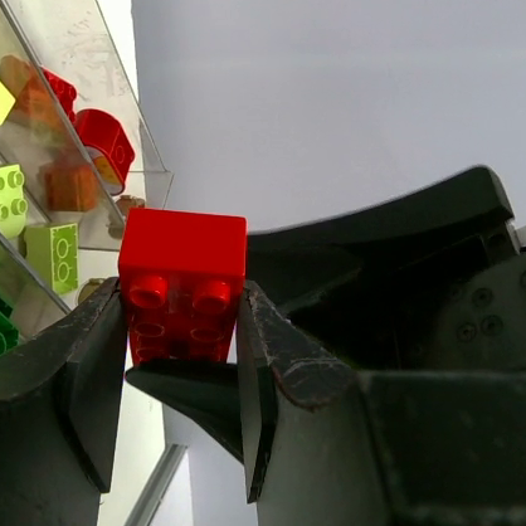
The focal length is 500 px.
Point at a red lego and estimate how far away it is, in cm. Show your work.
Pixel: (183, 261)
Edge pixels: (121, 285), (241, 291)
Size in pixels = √((241 - 121)² + (291 - 285)²) = 120 px
Actual size ≈ 3.1 cm
Distance = focal length × actual size / size in pixels = 500 × 3.1 / 120 = 12.9 cm
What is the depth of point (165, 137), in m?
0.553
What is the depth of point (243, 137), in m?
0.533
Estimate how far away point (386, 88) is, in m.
0.483
